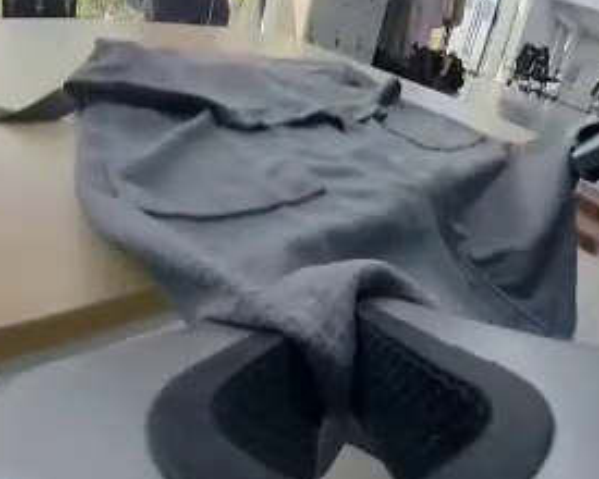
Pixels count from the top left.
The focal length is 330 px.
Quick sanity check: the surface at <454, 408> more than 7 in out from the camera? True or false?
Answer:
False
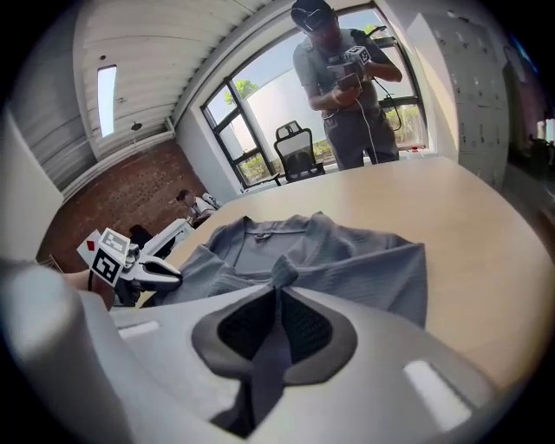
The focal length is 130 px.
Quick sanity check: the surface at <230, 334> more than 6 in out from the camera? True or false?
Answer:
False
